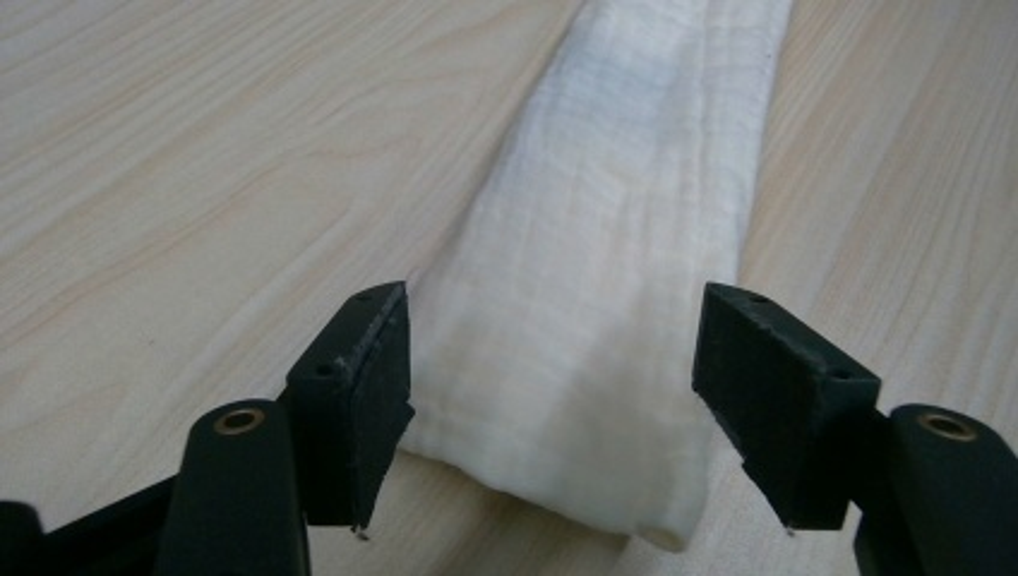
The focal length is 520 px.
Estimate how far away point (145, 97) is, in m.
0.17
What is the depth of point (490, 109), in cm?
17.4
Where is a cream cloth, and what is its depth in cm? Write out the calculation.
Location: (555, 294)
Opposite edges: (461, 228), (733, 275)
Size in the image = √((733 − 461)² + (275 − 228)²) = 276 px
Real size ≈ 8.1 cm
Depth = focal length × real size / size in the image = 520 × 8.1 / 276 = 15.3 cm
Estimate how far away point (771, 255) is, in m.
0.16
